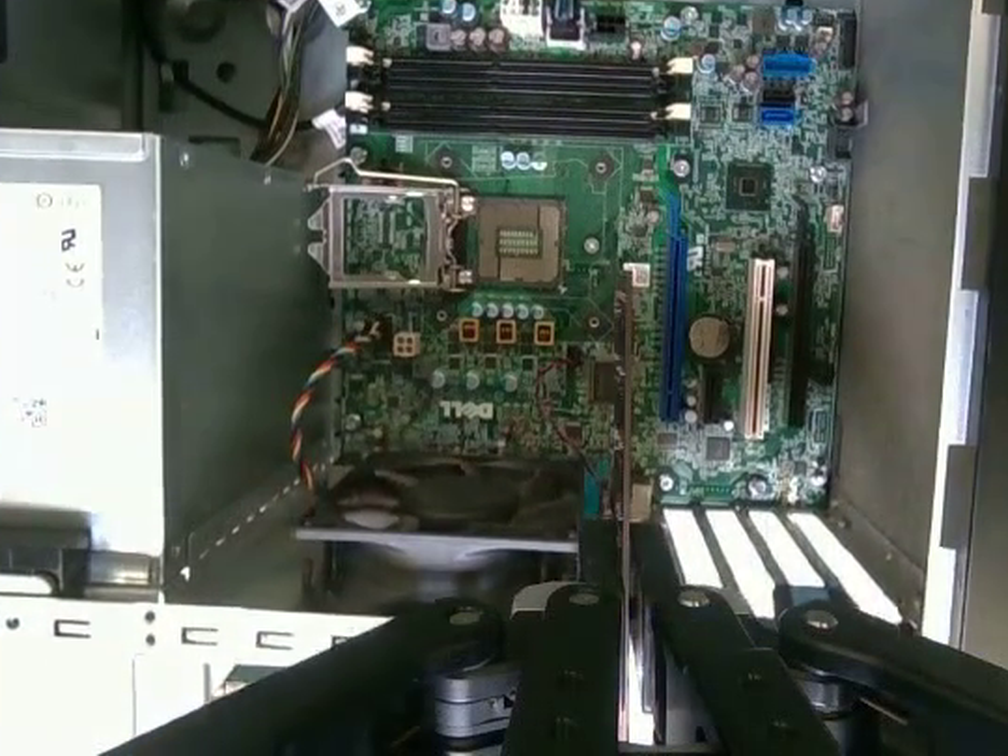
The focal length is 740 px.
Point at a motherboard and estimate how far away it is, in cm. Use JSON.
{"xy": [588, 224], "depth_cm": 36.0}
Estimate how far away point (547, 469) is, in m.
0.305
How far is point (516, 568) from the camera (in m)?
0.230
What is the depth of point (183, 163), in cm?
23.3
